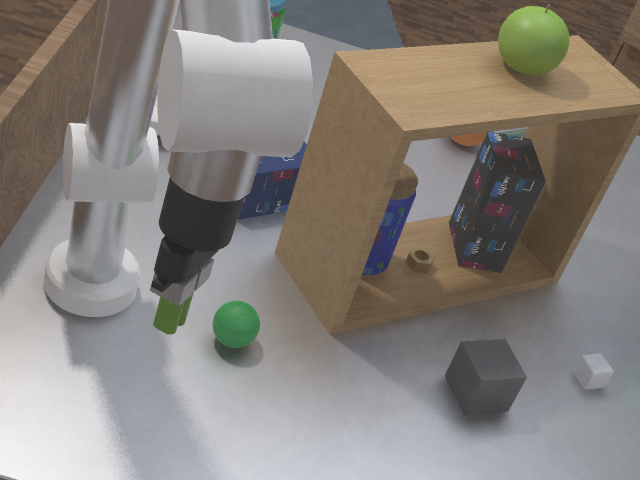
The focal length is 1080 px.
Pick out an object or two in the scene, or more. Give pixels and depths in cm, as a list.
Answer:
- nut [420, 259]: 145.4 cm
- ball [236, 324]: 123.1 cm

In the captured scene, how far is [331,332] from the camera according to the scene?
1.323 m

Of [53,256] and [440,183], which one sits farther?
[440,183]

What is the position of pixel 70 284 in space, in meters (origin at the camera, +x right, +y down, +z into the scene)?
(-0.285, 0.051, 1.230)

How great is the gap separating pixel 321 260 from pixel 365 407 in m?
0.189

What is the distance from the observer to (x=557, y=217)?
1.477 m

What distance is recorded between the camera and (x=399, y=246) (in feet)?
4.813

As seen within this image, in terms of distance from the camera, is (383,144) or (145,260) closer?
(383,144)

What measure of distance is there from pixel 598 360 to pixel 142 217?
2.011ft

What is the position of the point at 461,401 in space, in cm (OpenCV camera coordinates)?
(16.8, 19.2, 128.3)

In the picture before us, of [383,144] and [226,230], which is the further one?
[383,144]

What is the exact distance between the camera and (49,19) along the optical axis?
3066 mm

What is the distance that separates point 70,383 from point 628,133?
2.425 feet

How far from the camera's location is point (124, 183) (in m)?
1.141

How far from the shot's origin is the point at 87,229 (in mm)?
1190

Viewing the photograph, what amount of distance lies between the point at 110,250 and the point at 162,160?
317 millimetres

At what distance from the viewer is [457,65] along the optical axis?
4.171 ft

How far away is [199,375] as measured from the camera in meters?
1.222
